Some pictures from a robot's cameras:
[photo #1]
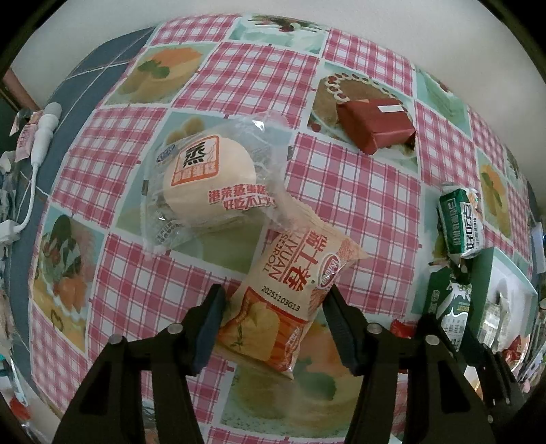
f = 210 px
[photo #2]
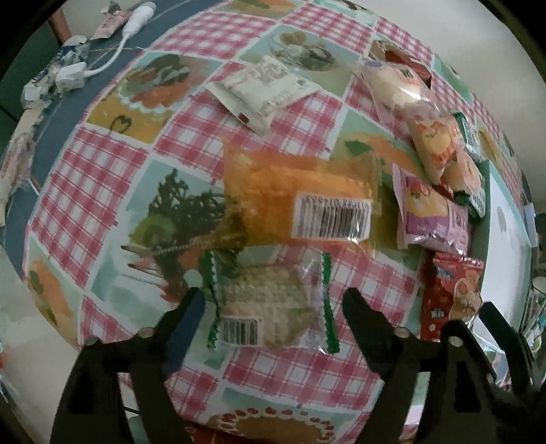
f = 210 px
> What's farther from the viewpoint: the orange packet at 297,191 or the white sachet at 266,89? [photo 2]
The white sachet
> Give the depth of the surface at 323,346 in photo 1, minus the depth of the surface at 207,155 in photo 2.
-1.0 inches
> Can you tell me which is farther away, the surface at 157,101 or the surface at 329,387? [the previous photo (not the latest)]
The surface at 157,101
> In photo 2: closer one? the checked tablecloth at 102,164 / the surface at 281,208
The surface at 281,208
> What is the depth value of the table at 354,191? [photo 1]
5.9 inches
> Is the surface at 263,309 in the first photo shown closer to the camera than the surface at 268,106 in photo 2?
Yes
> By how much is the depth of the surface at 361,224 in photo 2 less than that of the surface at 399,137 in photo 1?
1.0 inches
